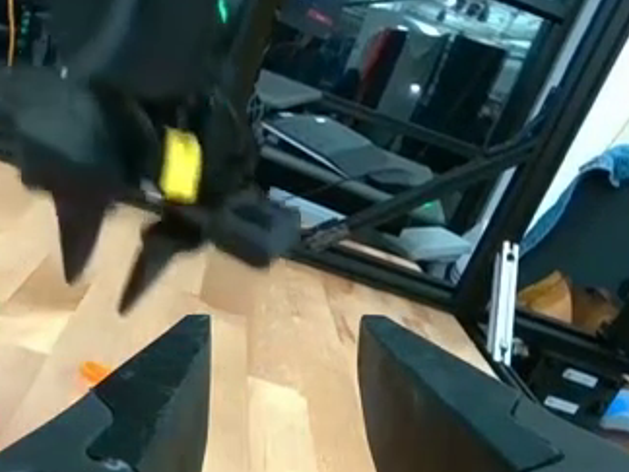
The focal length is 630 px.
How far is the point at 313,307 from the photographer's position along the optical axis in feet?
2.176

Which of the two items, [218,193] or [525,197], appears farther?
[525,197]

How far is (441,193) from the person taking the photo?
79.7 cm

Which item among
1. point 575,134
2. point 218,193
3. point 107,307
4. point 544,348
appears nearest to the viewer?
point 218,193

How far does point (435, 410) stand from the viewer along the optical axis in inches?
3.02

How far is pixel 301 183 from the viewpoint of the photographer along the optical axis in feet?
3.531

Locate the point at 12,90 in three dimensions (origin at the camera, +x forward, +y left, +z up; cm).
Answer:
(31.1, 15.8, 7.7)

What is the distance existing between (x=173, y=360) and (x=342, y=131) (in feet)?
4.208

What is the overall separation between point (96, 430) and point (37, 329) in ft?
1.293

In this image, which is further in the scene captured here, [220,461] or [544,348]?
[544,348]

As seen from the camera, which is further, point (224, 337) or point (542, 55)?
point (542, 55)

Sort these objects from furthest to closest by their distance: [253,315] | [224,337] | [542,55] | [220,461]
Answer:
[542,55] → [253,315] → [224,337] → [220,461]

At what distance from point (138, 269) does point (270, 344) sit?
8.90 inches

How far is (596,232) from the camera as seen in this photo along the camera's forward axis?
53.15 inches

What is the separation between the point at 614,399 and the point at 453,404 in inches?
37.69

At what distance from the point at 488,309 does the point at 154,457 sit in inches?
31.31

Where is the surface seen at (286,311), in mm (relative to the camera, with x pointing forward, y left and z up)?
(623, 30, -75)

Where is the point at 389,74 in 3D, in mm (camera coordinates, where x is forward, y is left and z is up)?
(3831, -427, 959)

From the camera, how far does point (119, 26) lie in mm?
216

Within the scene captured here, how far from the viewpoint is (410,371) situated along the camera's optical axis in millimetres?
84

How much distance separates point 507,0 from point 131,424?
13.071ft

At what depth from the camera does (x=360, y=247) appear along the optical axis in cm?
101.9

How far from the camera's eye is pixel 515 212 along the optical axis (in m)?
0.811
